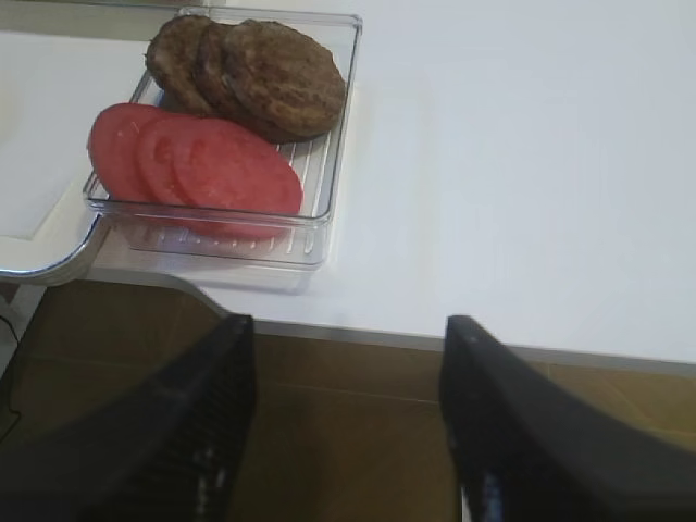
Tell me the distance from the camera to the spot at pixel (x=331, y=270).
12.4 in
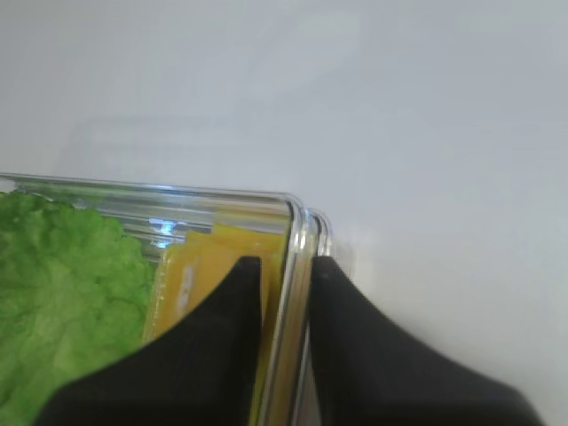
Tell me the distance from the camera to the container wall seen at (x=288, y=303).
5.5 in
